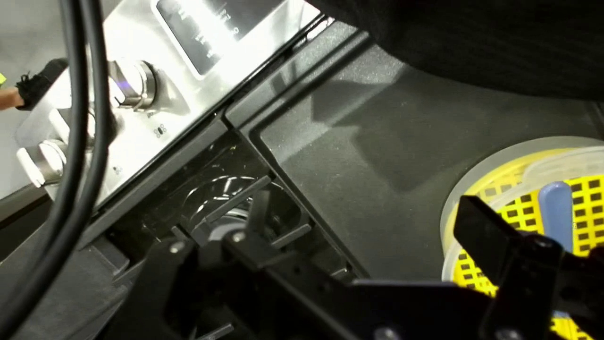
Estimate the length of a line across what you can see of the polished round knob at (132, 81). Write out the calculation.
True size ≈ 4.3 cm
Opposite edges: (130, 61), (135, 109)
Apparent size = √((135 - 130)² + (109 - 61)²) = 48 px
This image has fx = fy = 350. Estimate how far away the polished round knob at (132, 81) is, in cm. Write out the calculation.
Distance from the camera = focal length · true size / apparent size = 350 · 4.3 / 48 = 31.4 cm
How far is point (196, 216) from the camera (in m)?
0.375
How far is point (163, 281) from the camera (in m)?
0.091
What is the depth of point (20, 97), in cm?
130.7
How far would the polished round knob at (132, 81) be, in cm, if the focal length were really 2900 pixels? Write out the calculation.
Distance from the camera = focal length · true size / apparent size = 2900 · 4.3 / 48 = 259.8 cm
